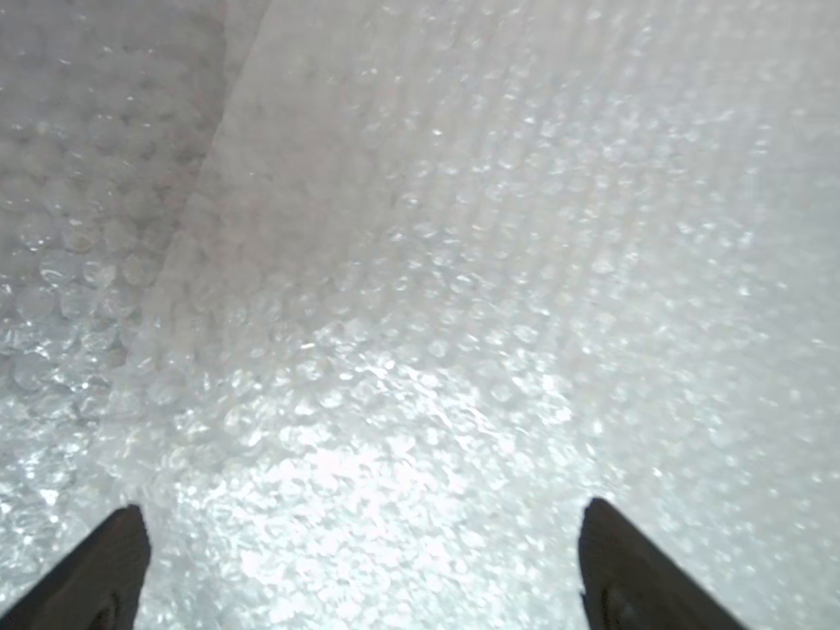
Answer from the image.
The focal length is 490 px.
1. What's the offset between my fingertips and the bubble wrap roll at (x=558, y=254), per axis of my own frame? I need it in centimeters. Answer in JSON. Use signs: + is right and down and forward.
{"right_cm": 7.1, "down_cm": -0.7, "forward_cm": 9.3}
